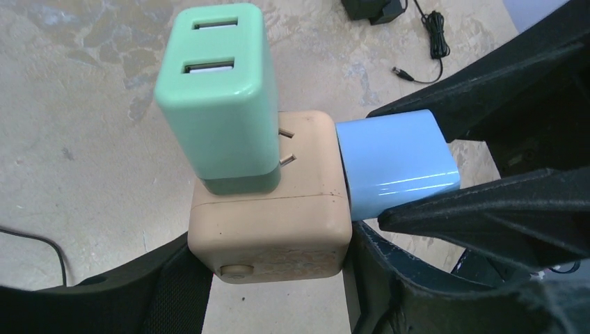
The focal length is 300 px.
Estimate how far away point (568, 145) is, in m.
0.129
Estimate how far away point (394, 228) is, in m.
0.120
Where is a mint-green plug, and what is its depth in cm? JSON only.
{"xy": [217, 97], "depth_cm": 6.7}
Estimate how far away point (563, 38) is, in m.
0.111
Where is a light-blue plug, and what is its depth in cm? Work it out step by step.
Position in the image: (396, 163)
Opposite edges: (391, 115), (406, 203)
Apparent size = √((406 - 391)² + (203 - 115)²) = 89 px
Physical size ≈ 3.7 cm
Depth = focal length · physical size / apparent size = 300 · 3.7 / 89 = 12.5 cm
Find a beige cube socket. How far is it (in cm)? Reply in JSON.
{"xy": [271, 209], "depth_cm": 9.8}
